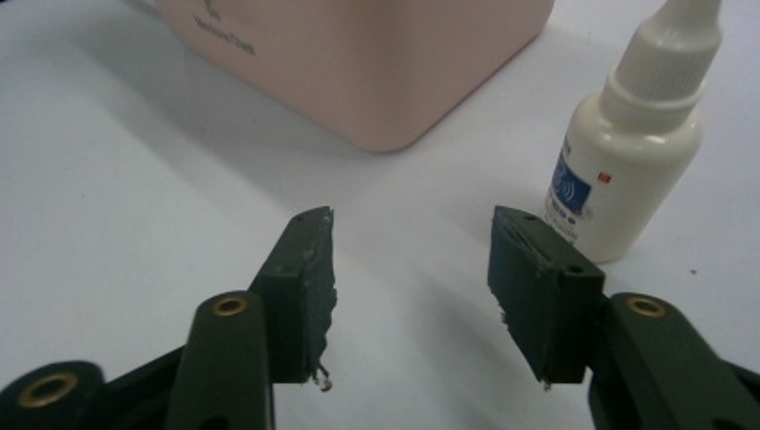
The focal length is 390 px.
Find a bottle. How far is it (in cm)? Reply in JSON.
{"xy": [628, 153], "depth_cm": 9.6}
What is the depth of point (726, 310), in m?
0.12
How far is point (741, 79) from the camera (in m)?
0.18
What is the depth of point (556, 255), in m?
0.07
